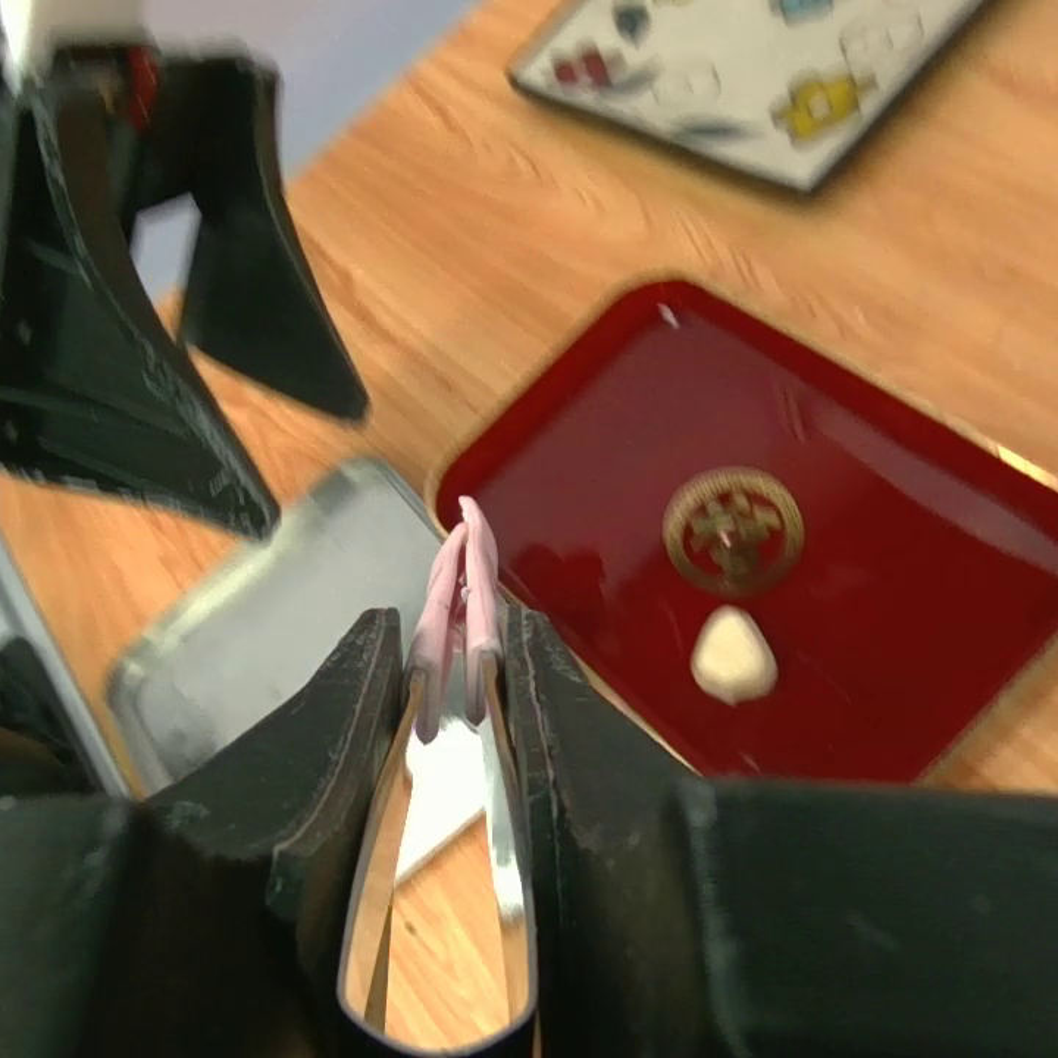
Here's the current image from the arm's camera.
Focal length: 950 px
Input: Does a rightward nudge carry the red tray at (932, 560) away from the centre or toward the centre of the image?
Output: away from the centre
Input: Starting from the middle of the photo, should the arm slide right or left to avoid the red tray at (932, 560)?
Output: left
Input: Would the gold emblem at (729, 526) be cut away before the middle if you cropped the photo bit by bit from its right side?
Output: yes
